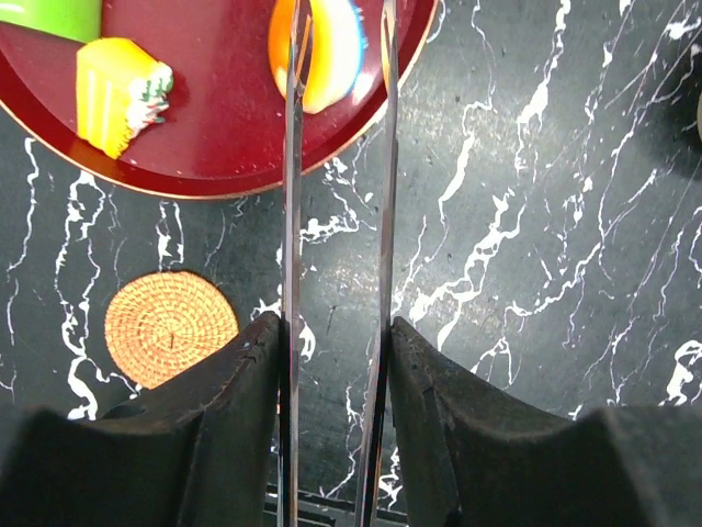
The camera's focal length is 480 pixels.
Query: How far should you strafe to line up with the yellow cake slice?
(1) left by 12.0 centimetres
(2) right by 12.0 centimetres
Result: 1
Query: Tell me how much farther the gripper must advance to line up with the yellow cake slice.
(1) 17.0 centimetres
(2) 27.6 centimetres
(3) 6.4 centimetres
(4) 10.4 centimetres
Result: 1
